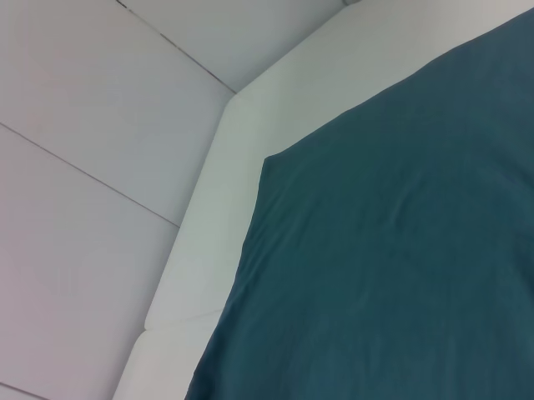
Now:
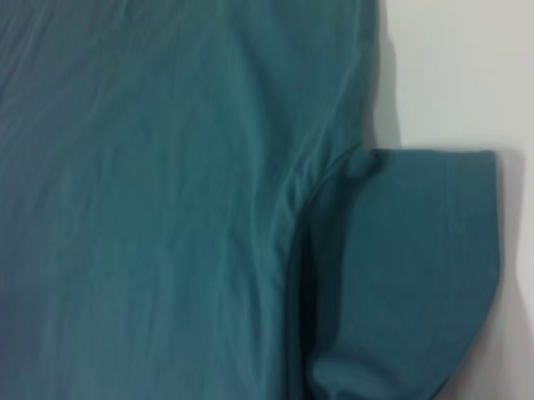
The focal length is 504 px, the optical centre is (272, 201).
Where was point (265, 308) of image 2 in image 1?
out of view
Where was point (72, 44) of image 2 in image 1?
[341, 233]
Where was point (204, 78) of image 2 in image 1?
[488, 304]
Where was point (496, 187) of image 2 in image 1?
out of view
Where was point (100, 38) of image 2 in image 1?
[371, 235]
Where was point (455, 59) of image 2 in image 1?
out of view
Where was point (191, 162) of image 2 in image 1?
[476, 384]
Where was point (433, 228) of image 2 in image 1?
out of view
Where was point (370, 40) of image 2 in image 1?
out of view
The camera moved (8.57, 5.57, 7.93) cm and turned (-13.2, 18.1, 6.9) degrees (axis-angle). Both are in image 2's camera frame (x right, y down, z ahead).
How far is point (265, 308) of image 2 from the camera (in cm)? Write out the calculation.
Same point in image 1: out of view, so can't triangulate
Depth by eye ≈ 25.5 cm
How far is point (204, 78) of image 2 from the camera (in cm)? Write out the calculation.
Same point in image 1: (488, 304)
Lens distortion: small
Without the rotation = (488, 304) rotated by (13.2, -18.1, -6.9) degrees = (318, 167)
Disparity in x = 318 - 204 = 114 px
Pixels from centre = 318 - 272 = 46 px
Depth = (focal length · move right - pixels from centre · move ahead) / disparity = (504 · 8.57 - 46 · 7.93) / 114 = (4319.28 - 364.78) / 114 = 3954.5 / 114 = 34.7 cm
